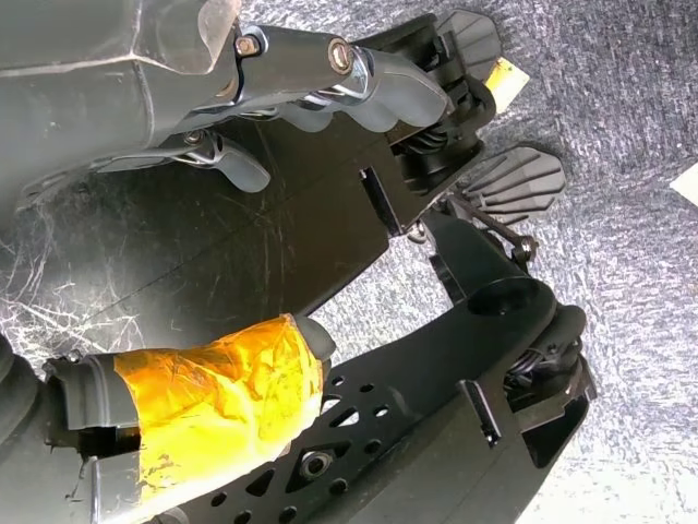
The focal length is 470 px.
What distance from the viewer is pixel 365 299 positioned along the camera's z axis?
790mm

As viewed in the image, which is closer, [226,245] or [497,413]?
[226,245]

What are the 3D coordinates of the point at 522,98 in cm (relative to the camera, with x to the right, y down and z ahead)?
(19.4, -18.4, 54.7)

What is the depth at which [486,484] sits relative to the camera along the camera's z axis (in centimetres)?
24.8

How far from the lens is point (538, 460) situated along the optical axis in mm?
278

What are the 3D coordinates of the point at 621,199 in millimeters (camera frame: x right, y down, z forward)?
(307, -71, 559)

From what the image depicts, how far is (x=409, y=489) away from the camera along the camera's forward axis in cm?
22.2

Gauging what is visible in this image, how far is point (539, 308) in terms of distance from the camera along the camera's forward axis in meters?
0.292

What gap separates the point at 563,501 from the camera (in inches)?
32.66

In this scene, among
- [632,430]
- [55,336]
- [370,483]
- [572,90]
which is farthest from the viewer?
[632,430]

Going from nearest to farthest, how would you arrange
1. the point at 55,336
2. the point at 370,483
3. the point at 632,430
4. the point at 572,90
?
1. the point at 55,336
2. the point at 370,483
3. the point at 572,90
4. the point at 632,430

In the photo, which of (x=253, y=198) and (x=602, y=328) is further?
(x=602, y=328)

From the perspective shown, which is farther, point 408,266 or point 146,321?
point 408,266

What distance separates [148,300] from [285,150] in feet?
0.258

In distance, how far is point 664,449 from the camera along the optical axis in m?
0.697

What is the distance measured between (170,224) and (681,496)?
86.3 centimetres

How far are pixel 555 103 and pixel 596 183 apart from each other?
105mm

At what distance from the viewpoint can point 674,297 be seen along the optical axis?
58.8 cm

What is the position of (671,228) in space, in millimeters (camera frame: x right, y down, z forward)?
(358, -37, 553)

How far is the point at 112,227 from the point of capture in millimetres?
156

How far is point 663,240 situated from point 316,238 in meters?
0.519

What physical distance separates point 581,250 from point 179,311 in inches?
22.02
